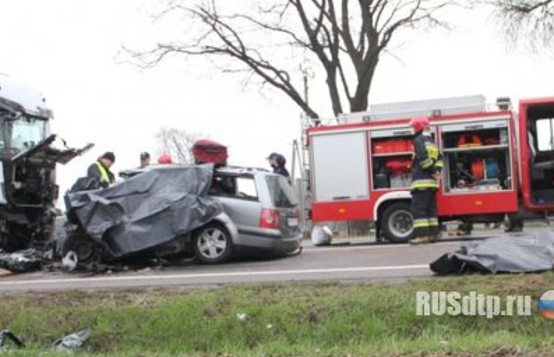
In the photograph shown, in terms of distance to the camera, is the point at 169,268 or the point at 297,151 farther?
the point at 297,151

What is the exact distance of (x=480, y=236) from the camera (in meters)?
14.8

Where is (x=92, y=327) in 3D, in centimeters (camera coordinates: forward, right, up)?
(795, -195, -158)

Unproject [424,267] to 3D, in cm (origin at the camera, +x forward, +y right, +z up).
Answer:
(971, 194, -116)

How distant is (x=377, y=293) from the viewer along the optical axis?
7771 mm

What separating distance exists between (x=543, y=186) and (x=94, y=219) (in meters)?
8.33

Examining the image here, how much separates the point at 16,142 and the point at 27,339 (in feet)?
23.2

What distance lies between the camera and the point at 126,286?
384 inches

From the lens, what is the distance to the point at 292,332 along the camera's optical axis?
7.48m

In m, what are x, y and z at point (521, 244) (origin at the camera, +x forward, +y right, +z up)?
(9.02, 2.98, -0.81)

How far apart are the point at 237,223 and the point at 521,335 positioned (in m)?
6.49

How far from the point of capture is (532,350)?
565 cm

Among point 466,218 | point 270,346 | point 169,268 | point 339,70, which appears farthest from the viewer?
point 339,70

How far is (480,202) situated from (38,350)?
31.8 ft

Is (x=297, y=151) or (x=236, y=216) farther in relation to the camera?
(x=297, y=151)

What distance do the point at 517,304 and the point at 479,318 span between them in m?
0.40

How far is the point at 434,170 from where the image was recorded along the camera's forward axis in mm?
12866

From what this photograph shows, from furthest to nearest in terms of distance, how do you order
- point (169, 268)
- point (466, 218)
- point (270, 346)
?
point (466, 218) → point (169, 268) → point (270, 346)

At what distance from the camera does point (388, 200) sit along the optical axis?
49.3 feet

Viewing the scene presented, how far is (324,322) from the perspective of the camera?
7.48 m

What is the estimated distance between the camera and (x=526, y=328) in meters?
7.26

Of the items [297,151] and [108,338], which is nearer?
[108,338]

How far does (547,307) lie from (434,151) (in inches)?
230
